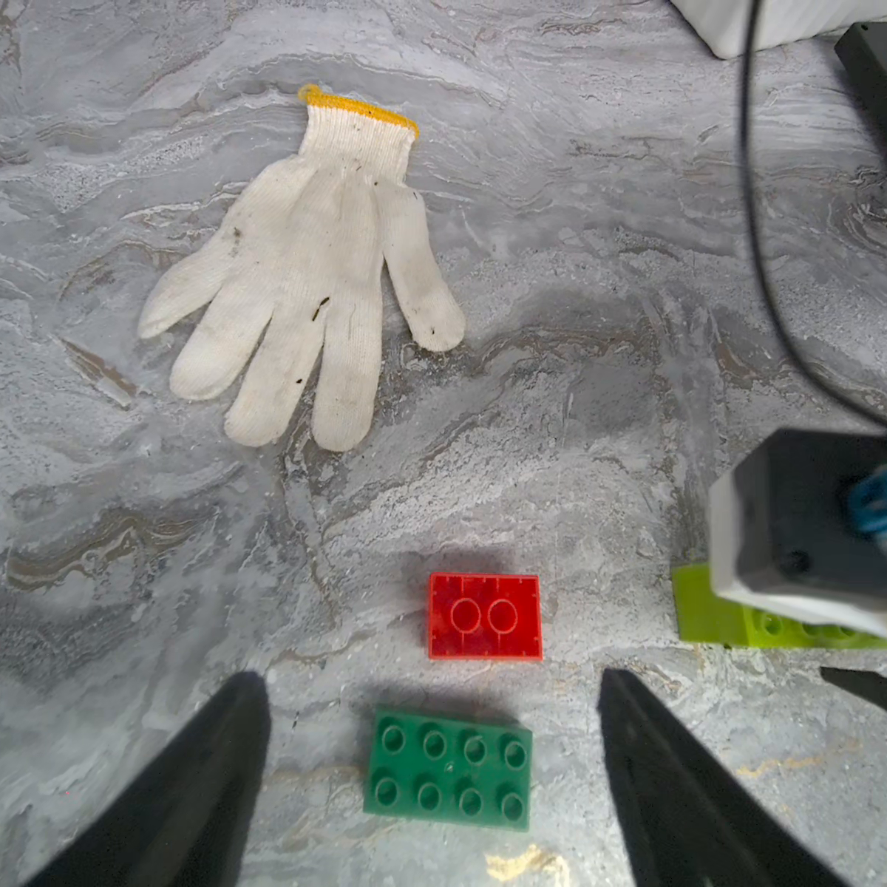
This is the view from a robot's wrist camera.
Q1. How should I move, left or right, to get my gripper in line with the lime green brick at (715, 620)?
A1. Right.

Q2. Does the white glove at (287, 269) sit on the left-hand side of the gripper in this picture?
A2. Yes.

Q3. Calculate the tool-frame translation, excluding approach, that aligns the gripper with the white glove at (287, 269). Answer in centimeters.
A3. 8.1 cm left, then 3.5 cm up.

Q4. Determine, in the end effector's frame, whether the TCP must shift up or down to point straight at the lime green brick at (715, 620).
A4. Down.

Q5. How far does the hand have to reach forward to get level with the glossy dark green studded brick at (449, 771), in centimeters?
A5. About 5.3 cm.

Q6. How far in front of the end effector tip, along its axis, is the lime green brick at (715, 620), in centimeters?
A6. About 9.2 cm.

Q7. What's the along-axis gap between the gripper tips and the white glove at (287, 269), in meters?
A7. About 0.214 m.

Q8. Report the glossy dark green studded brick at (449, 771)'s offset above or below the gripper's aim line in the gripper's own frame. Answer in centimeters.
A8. 11.4 cm down.

